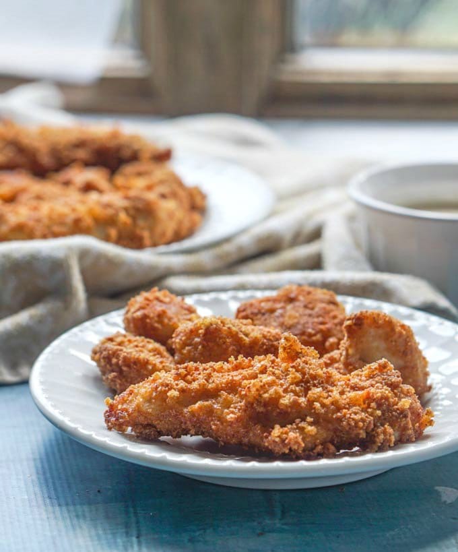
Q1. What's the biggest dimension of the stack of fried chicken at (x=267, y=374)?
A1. 136mm

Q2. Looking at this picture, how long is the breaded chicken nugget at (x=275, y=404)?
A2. 127mm

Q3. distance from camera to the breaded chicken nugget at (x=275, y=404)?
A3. 534mm

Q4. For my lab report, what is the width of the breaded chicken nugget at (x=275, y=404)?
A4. 47mm

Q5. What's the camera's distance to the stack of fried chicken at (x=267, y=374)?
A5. 547mm

